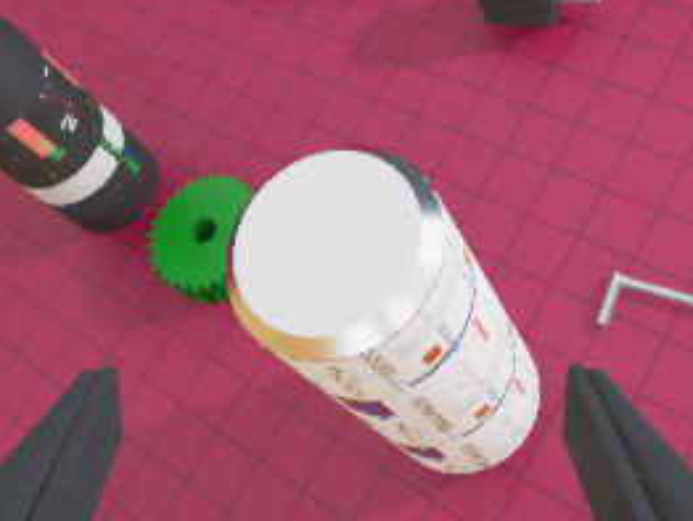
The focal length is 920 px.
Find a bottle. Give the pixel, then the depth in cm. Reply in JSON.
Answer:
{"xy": [3, 99], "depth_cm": 31.9}

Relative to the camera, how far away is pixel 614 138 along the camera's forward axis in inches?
13.38

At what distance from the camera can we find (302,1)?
16.45 inches

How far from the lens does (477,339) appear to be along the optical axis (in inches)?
9.26

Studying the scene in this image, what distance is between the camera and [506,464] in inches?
12.25

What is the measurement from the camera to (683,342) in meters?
0.306

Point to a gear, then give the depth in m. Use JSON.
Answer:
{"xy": [191, 236], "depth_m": 0.368}

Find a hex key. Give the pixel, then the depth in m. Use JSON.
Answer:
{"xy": [673, 297], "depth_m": 0.309}

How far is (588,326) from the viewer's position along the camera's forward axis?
31.8 cm

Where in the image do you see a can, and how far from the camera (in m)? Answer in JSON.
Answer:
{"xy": [382, 305], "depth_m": 0.197}

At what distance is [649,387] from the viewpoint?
11.99 inches
